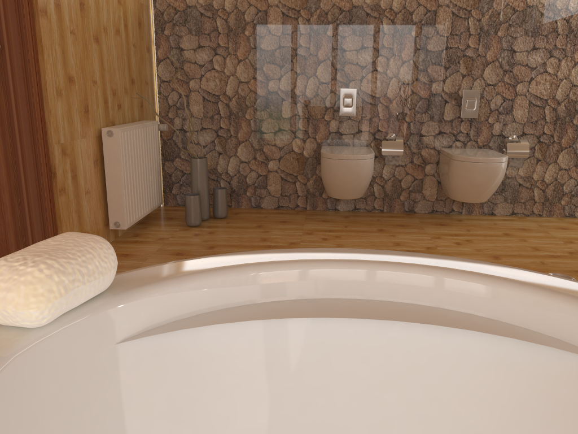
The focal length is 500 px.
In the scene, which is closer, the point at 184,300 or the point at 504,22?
the point at 184,300

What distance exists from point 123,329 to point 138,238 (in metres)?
2.66

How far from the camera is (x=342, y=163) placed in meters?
3.31

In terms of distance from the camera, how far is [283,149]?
150 inches

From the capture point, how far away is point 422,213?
12.7 ft

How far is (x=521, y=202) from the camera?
3.78m

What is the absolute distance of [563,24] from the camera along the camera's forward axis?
345cm

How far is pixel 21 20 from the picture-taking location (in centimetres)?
221

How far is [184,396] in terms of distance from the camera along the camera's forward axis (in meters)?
0.68

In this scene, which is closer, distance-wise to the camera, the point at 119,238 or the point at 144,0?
the point at 119,238

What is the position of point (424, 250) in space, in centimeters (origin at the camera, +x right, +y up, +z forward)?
(81, -20, 301)

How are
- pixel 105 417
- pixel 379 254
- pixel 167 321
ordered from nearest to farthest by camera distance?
1. pixel 105 417
2. pixel 167 321
3. pixel 379 254

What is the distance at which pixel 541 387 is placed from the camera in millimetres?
645

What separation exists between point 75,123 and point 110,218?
63 centimetres

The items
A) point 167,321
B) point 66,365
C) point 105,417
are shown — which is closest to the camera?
point 66,365

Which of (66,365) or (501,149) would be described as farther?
(501,149)

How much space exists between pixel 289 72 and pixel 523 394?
3293 millimetres

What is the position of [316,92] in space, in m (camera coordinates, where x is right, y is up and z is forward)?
(0.20, 0.91, 3.70)

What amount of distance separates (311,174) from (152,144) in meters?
1.20

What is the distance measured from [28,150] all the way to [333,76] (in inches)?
84.5

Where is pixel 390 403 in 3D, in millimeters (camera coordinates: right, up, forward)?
(152, -278, 746)

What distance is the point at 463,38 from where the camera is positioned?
3523 millimetres

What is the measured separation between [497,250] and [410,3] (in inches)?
71.0
